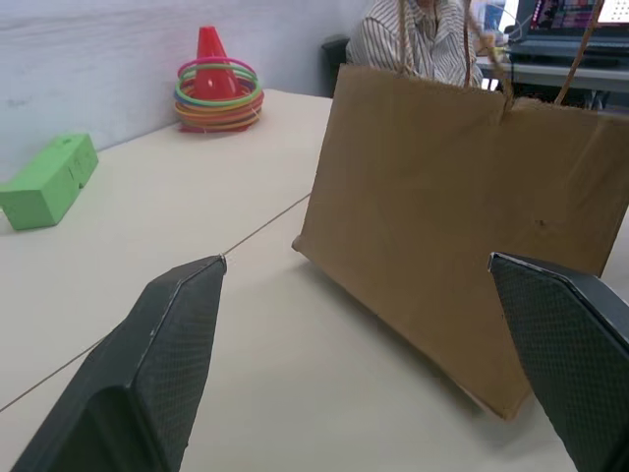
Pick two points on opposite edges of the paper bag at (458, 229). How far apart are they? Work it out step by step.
True span ≈ 15.4 cm
Opposite edges: (425, 354), (496, 93)
Span in pixels = √((496 − 425)² + (354 − 93)²) = 270 px
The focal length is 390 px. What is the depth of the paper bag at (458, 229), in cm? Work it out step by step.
Depth = focal length × true span ÷ span in pixels = 390 × 15.4 ÷ 270 = 22.2 cm
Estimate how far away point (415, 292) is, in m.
0.242
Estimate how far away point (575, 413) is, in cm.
7.0
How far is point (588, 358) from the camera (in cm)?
6.6
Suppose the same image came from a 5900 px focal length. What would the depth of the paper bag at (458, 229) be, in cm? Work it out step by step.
Depth = focal length × true span ÷ span in pixels = 5900 × 15.4 ÷ 270 = 336.5 cm
